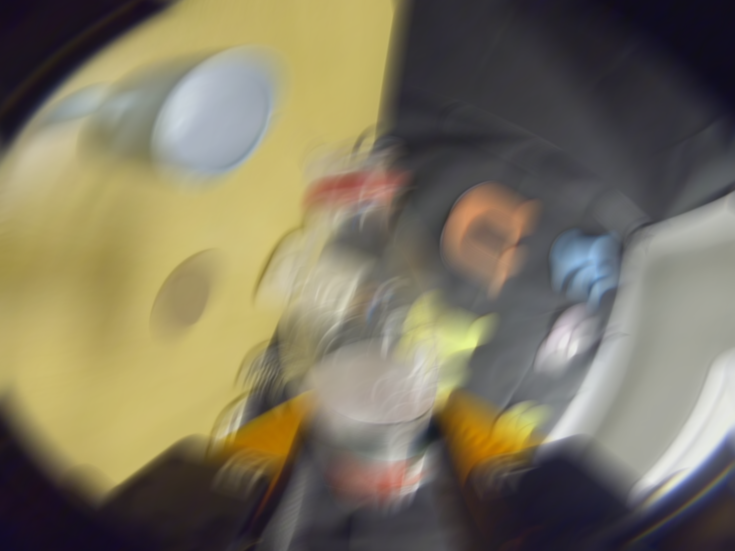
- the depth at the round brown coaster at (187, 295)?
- 29.3 centimeters.
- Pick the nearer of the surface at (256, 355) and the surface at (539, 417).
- The surface at (256, 355).
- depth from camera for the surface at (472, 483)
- 5.5 centimeters.
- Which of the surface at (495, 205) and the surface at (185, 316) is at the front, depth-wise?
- The surface at (185, 316).
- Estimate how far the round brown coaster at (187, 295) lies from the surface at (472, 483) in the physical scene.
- 35.5 centimeters.
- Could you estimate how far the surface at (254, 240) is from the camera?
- 41.5 centimeters.
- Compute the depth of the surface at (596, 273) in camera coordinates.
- 99.1 centimeters.
